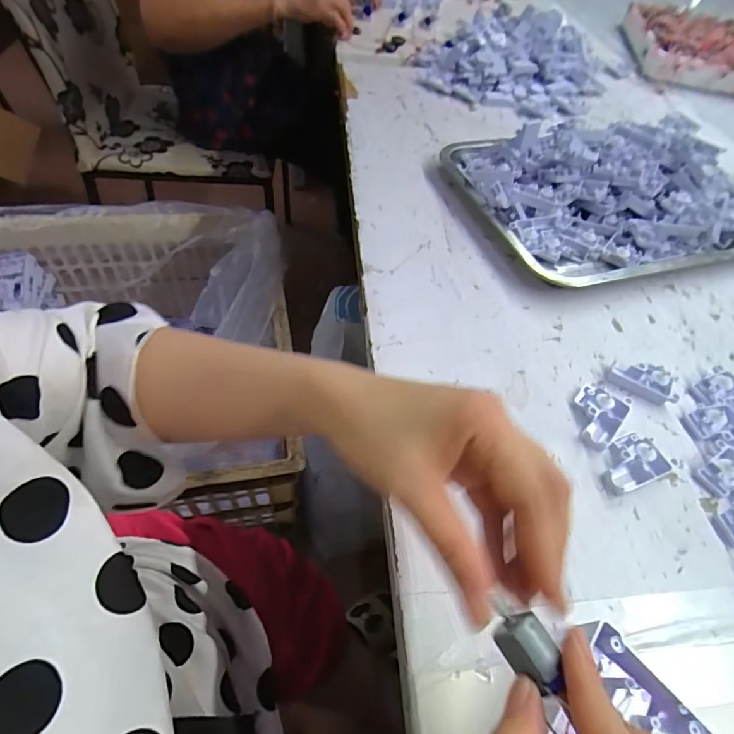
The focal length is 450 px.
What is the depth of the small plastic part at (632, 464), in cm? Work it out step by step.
Edges: (604, 488), (667, 460)
Actual size ≈ 4.8 cm
Size in the image = √((667 − 604)² + (488 − 460)²) = 69 px
Distance = focal length × actual size / size in the image = 450 × 4.8 / 69 = 31.3 cm
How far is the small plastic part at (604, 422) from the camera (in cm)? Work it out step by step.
Edges: (613, 392), (583, 443)
Actual size ≈ 4.4 cm
Size in the image = √((613 − 583)² + (443 − 392)²) = 59 px
Distance = focal length × actual size / size in the image = 450 × 4.4 / 59 = 33.6 cm
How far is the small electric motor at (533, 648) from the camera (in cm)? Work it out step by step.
Edges: (507, 616), (560, 696)
Actual size ≈ 3.7 cm
Size in the image = √((560 − 507)² + (696 − 616)²) = 96 px
Distance = focal length × actual size / size in the image = 450 × 3.7 / 96 = 17.3 cm
